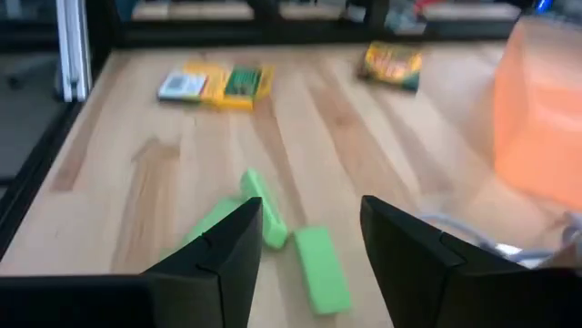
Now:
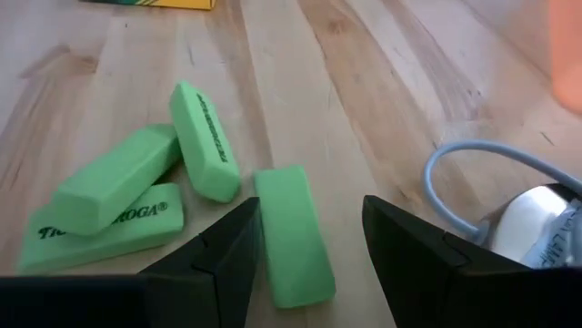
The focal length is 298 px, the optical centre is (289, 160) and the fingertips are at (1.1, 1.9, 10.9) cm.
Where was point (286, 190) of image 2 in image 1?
[318, 242]
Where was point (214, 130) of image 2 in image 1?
[270, 202]
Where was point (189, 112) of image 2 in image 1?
[256, 190]
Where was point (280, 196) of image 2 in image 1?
[312, 246]
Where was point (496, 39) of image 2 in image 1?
[457, 132]
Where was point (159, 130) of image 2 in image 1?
[234, 201]
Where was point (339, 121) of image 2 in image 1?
[350, 196]
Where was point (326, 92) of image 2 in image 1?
[339, 173]
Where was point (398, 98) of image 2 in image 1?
[389, 178]
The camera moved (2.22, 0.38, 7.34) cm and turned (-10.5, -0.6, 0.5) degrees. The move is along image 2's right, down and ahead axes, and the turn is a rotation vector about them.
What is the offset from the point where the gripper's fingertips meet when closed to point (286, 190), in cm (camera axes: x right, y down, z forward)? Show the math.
Same point in image 1: (318, 242)
Lens distortion: small
Without the rotation = (318, 242) rotated by (10.5, 0.6, -0.5) degrees = (321, 185)
Shift in x = 321 - 286 = 35 px
Pixels from centre = 321 - 289 = 32 px
Depth = (focal length * move right - pixels from centre * move ahead) / shift = (298 * 2.22 - 32 * 7.34) / 35 = (661.56 - 234.88) / 35 = 426.68 / 35 = 12.2 cm
Right of the camera = (x - centre x) * depth / focal length = (286 - 289) * 12.2 / 298 = -0.1 cm
Down from the camera = (y - centre y) * depth / focal length = (190 - 160) * 12.2 / 298 = 1.2 cm
Offset = (right, down, depth) - fingertips = (-0.1, 1.2, 12.2) - (1.1, 1.9, 10.9) = (-1.2, -0.7, 1.3) cm
Is that point where the fingertips would close? maybe
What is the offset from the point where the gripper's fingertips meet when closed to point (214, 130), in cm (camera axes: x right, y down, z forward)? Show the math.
Same point in image 1: (270, 202)
Lens distortion: small
Without the rotation = (270, 202) rotated by (10.5, 0.6, -0.5) degrees = (273, 147)
Shift in x = 273 - 214 = 59 px
Pixels from centre = 273 - 289 = -16 px
Depth = (focal length * move right - pixels from centre * move ahead) / shift = (298 * 2.22 - (-16) * 7.34) / 59 = (661.56 - (-117.44)) / 59 = 779 / 59 = 13.2 cm
Right of the camera = (x - centre x) * depth / focal length = (214 - 289) * 13.2 / 298 = -3.3 cm
Down from the camera = (y - centre y) * depth / focal length = (130 - 160) * 13.2 / 298 = -1.3 cm
Offset = (right, down, depth) - fingertips = (-3.3, -1.3, 13.2) - (1.1, 1.9, 10.9) = (-4.4, -3.2, 2.3) cm
Is that point where the fingertips would close? no
